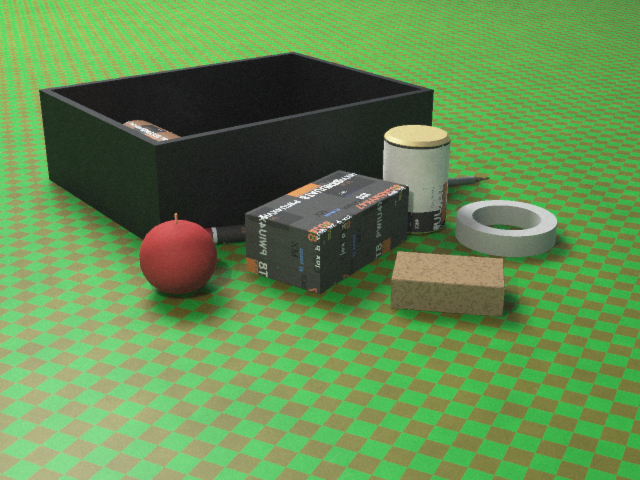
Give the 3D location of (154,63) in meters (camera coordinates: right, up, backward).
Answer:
(-0.335, 0.357, -1.876)

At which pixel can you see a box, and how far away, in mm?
[326, 230], 890 mm

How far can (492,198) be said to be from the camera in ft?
3.80

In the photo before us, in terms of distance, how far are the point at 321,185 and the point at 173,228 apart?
0.20 m

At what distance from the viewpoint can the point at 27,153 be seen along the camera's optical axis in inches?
51.93

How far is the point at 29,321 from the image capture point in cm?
85.2

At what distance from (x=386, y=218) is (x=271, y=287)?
0.15 m

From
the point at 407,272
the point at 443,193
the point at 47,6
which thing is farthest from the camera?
the point at 47,6

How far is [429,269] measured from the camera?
34.96 inches

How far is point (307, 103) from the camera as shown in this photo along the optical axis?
1383 mm

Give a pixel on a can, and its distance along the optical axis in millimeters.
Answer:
(420, 172), 1014 millimeters

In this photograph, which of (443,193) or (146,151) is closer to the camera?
(146,151)

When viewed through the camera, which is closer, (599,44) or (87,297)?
(87,297)

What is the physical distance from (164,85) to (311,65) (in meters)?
0.22

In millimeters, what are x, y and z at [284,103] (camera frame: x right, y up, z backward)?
(-54, 207, -1404)

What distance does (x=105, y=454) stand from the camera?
2.183 ft

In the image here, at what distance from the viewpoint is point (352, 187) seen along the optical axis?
100.2 centimetres

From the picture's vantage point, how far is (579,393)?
744 millimetres

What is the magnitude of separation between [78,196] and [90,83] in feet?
0.52
